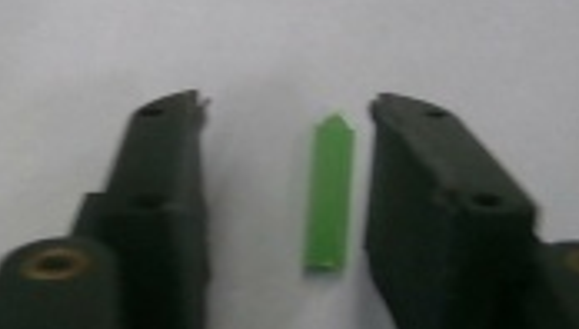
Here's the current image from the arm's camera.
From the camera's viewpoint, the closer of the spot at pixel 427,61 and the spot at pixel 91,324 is the spot at pixel 91,324.
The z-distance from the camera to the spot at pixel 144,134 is 3.8 inches.
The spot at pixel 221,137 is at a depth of 4.8 inches.
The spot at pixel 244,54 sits 4.9 inches from the camera.
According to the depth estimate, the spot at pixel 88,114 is 4.6 inches from the camera.
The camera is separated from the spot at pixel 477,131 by 5.1 inches.
